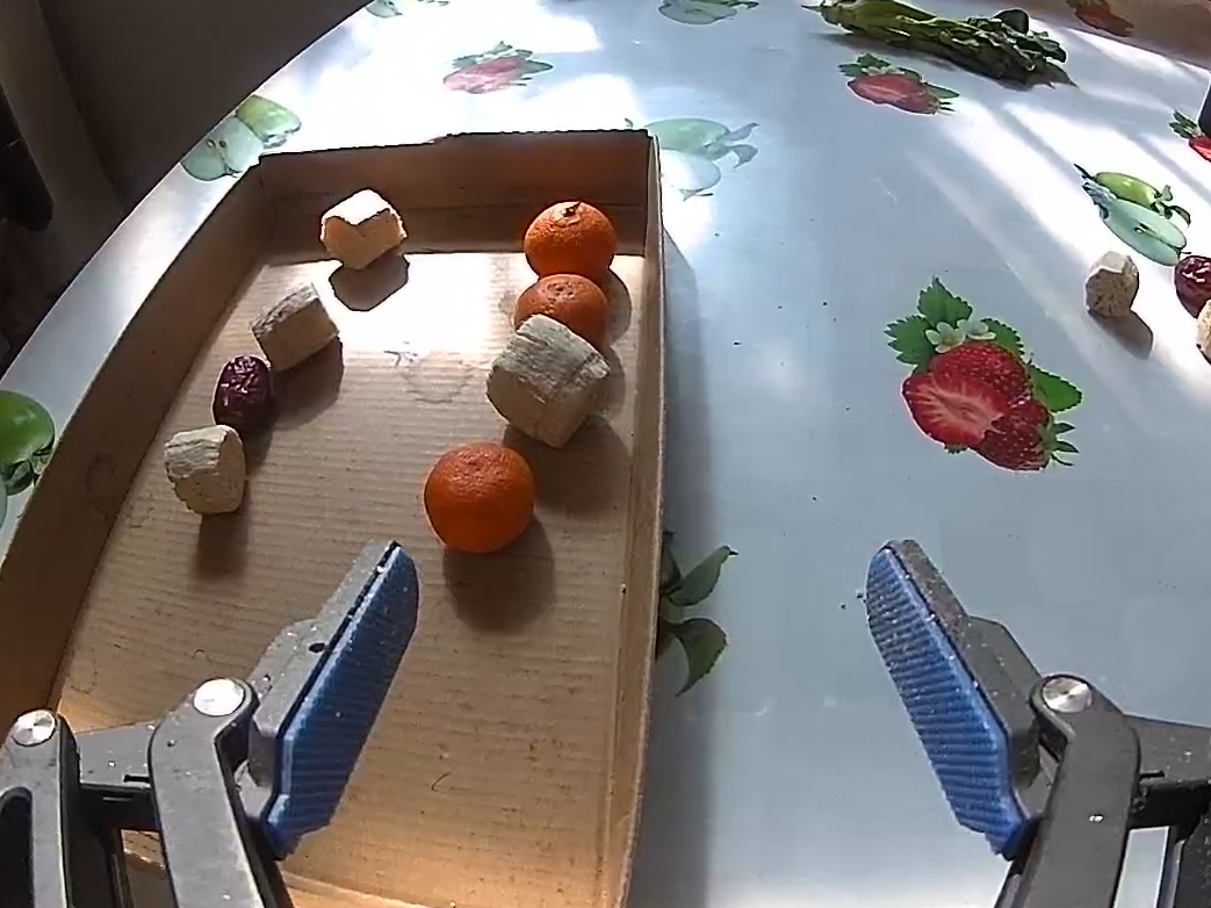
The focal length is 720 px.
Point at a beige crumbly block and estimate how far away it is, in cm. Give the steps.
Location: (546, 377)
Edges: (516, 426), (576, 335)
Apparent size = √((576 - 516)² + (426 - 335)²) = 109 px
Physical size ≈ 3.4 cm
Depth = focal length × physical size / apparent size = 720 × 3.4 / 109 = 22.5 cm
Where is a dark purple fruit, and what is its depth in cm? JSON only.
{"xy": [243, 388], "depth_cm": 22.6}
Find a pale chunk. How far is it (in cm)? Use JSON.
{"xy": [359, 231], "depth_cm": 28.0}
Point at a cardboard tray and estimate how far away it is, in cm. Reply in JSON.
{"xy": [482, 834], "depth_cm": 14.5}
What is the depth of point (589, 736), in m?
0.164
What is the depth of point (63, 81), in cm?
128.8
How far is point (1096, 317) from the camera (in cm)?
26.6
